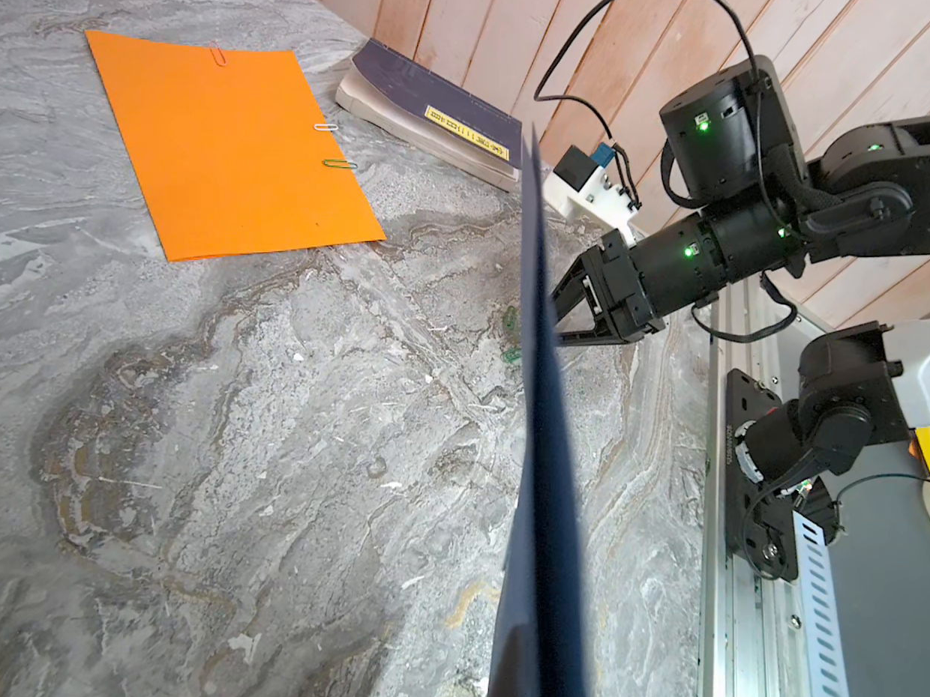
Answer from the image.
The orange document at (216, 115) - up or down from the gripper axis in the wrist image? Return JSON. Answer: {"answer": "up"}
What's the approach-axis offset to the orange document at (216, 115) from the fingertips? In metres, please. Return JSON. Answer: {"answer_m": 0.365}
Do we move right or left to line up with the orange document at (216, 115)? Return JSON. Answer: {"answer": "left"}
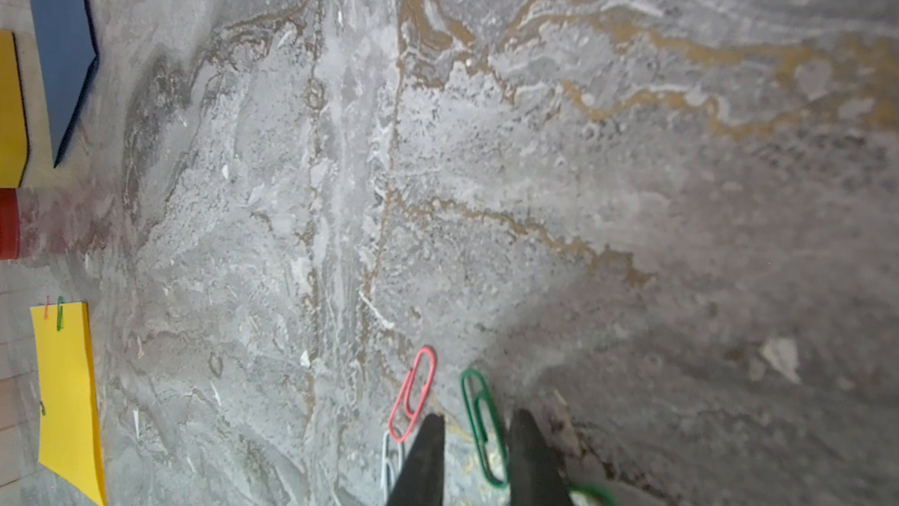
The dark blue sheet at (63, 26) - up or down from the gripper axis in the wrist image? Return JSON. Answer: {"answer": "up"}
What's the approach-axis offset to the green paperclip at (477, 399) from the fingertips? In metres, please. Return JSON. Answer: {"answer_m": 0.012}
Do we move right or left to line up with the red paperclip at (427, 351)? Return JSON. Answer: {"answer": "left"}
